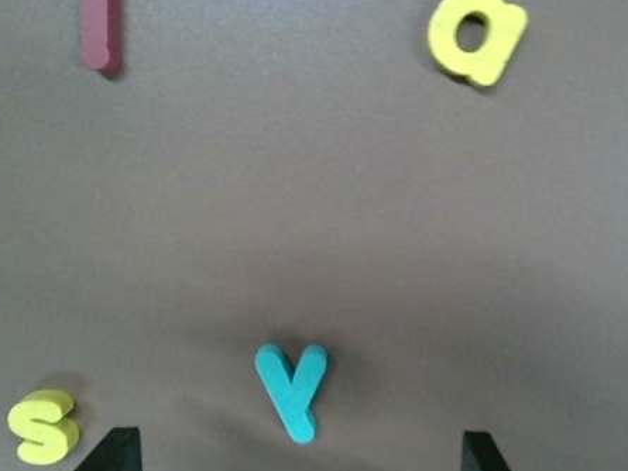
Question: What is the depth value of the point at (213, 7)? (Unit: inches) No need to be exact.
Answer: From the lens, the point at (213, 7) is about 7 in away.

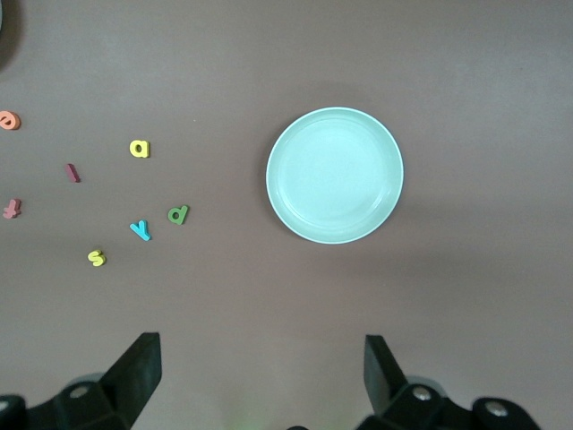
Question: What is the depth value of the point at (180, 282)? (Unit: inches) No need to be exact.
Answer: From the lens, the point at (180, 282) is about 22 in away.

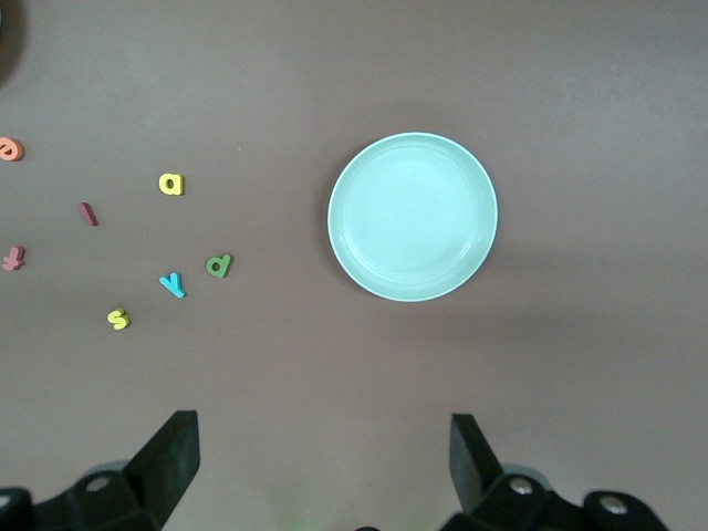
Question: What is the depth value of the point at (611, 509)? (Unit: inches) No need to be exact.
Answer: From the lens, the point at (611, 509) is about 4 in away.

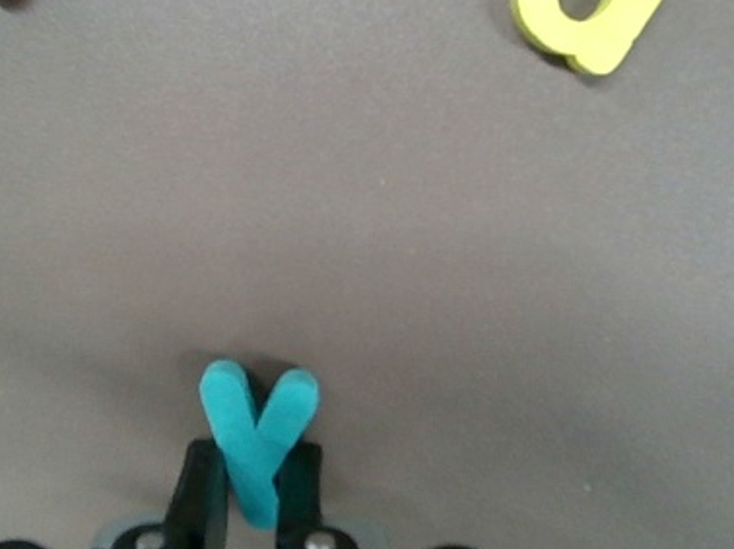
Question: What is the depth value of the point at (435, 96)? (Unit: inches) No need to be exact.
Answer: From the lens, the point at (435, 96) is about 6 in away.

